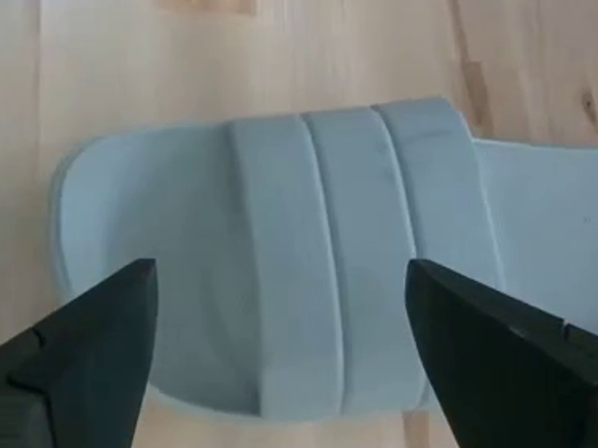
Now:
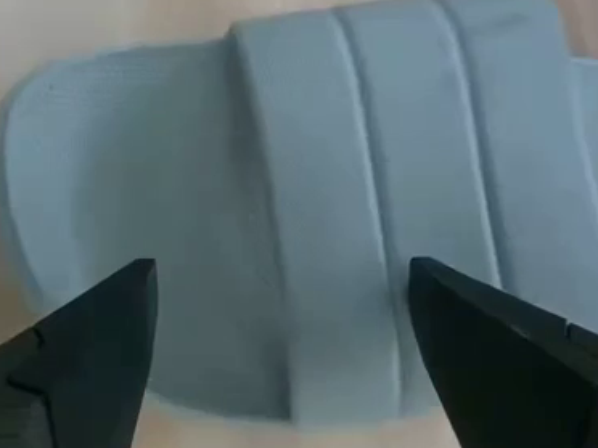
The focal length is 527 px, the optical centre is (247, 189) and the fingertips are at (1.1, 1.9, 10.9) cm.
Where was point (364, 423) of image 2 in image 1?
[315, 419]
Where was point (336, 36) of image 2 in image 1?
[304, 134]
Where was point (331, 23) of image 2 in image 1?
[301, 125]
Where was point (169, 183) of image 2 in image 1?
[179, 234]
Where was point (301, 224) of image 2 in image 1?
[275, 266]
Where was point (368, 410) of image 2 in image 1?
[318, 408]
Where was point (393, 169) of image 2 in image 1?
[344, 231]
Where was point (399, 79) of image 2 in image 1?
[348, 170]
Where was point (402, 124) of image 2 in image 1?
[351, 201]
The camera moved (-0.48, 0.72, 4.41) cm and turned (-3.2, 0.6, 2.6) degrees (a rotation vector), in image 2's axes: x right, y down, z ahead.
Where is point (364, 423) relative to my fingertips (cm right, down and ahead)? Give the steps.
Same point in image 1: (315, 419)
Lens distortion: small
Corrected for the turn = (315, 419) rotated by (3.2, -0.6, -2.6) degrees = (317, 381)
Disparity in x = 317 - 364 = -47 px
Pixels from centre = 317 - 247 = 70 px
Depth = (focal length * move right - pixels from centre * move ahead) / disparity = (527 * (-0.48) - 70 * 4.41) / (-47) = (-252.96 - 308.7) / (-47) = -561.66 / (-47) = 12.0 cm
Right of the camera = (x - centre x) * depth / focal length = (364 - 247) * 12.0 / 527 = 2.7 cm
Down from the camera = (y - centre y) * depth / focal length = (423 - 189) * 12.0 / 527 = 5.3 cm
From the fingertips = (right, down, depth) - fingertips = (2.7, 5.3, 12.0) - (1.1, 1.9, 10.9) = (1.6, 3.4, 1.1) cm
Between the fingers? no
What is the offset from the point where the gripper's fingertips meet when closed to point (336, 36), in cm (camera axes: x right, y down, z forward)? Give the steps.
Same point in image 1: (304, 134)
Lens distortion: small
Corrected for the turn = (304, 134) rotated by (3.2, -0.6, -2.6) degrees = (296, 102)
Disparity in y = 102 - 36 = 66 px
Pixels from centre = 102 - 189 = -87 px
Depth = (focal length * move down - pixels from centre * move ahead) / disparity = (527 * 0.72 - (-87) * 4.41) / 66 = (379.44 - (-383.67)) / 66 = 763.11 / 66 = 11.6 cm
Right of the camera = (x - centre x) * depth / focal length = (336 - 247) * 11.6 / 527 = 2.0 cm
Down from the camera = (y - centre y) * depth / focal length = (36 - 189) * 11.6 / 527 = -3.4 cm
From the fingertips = (right, down, depth) - fingertips = (2.0, -3.4, 11.6) - (1.1, 1.9, 10.9) = (0.9, -5.3, 0.7) cm
Between the fingers? no
